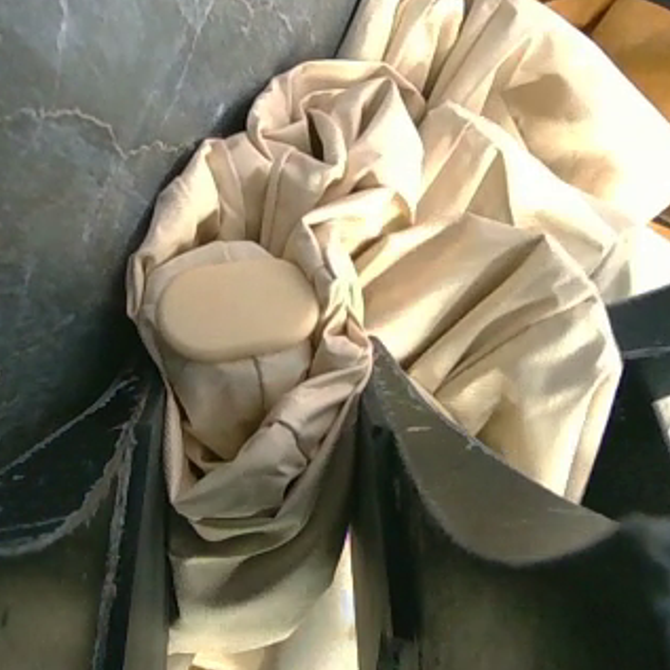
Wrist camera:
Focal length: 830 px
<question>How wide does the pale round knob at (225, 309) measure in centimetres? Digits only.</question>
<answer>1.4</answer>
<question>Longest side of the pale round knob at (225, 309) — how long in centimetres? Digits only.</question>
<answer>2.2</answer>
<question>The fabric at (459, 176) or the pale round knob at (225, 309), which one's closer?</question>
<answer>pale round knob</answer>
